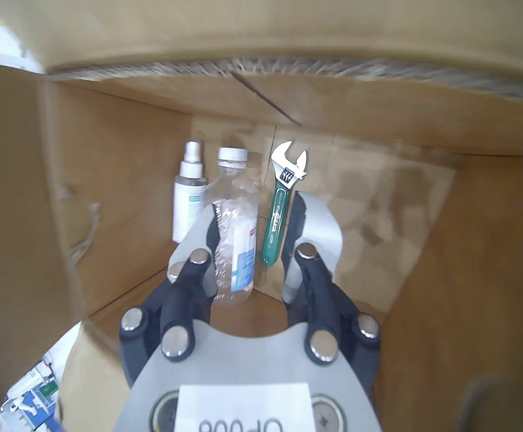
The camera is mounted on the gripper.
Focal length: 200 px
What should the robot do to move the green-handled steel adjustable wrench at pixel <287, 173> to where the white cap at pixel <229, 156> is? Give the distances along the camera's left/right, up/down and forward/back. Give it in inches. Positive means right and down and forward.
(-2.3, -0.5, -0.8)

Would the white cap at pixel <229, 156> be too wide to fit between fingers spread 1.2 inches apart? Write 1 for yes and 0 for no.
0

